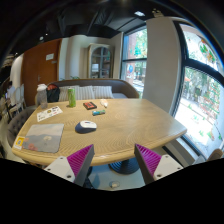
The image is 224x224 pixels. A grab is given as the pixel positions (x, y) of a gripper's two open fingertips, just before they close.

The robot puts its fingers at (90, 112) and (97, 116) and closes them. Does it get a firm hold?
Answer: Yes

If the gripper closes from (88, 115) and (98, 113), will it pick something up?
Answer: No

